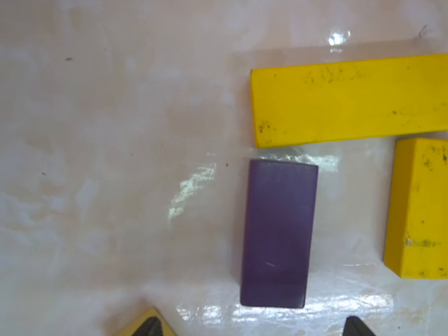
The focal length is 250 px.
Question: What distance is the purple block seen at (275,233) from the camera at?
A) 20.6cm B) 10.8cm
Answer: B

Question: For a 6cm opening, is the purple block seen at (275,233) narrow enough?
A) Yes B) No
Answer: A

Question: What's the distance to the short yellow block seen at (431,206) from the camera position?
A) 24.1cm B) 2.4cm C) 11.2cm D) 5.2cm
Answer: C

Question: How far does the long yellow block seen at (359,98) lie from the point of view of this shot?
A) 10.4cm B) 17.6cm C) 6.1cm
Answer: A

